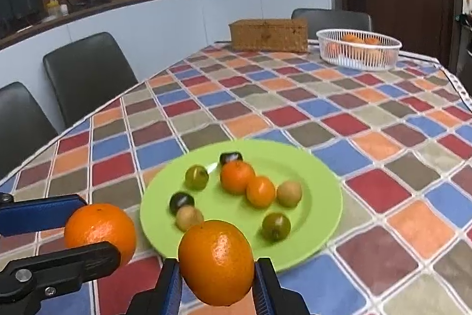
How far should the jaws open to grab the orange at x=213, y=253? Use mm. Roughly is fine.

29 mm or so.

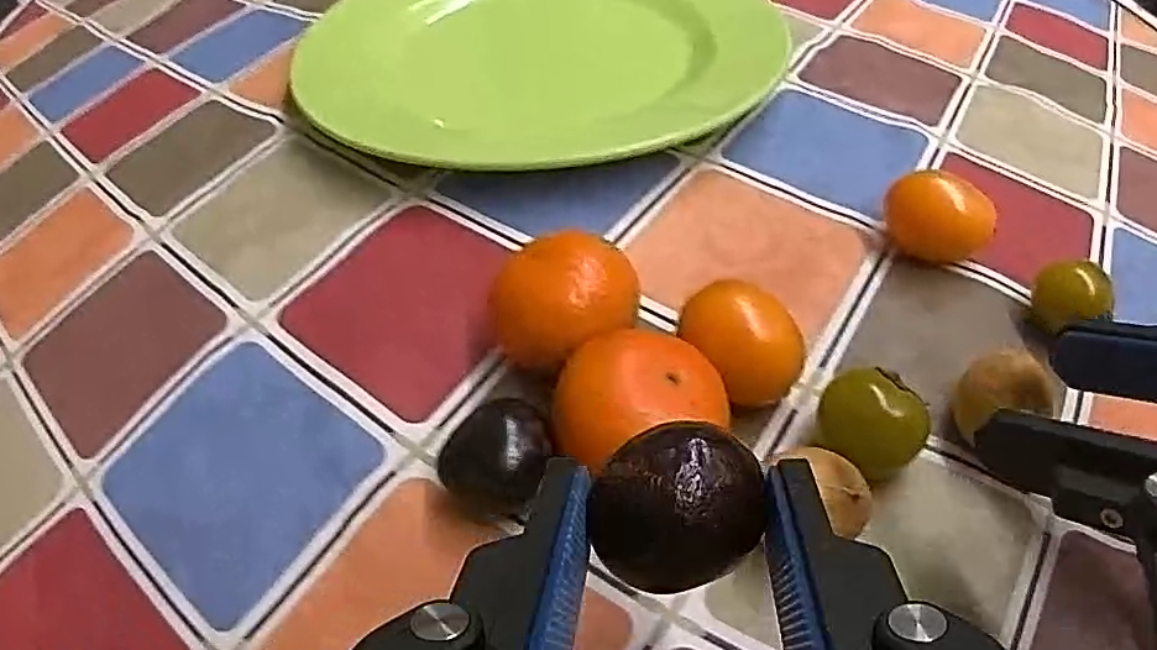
How far should the jaws open to grab the dark fruit at x=681, y=504? Use mm. Roughly is fine.

30 mm or so.

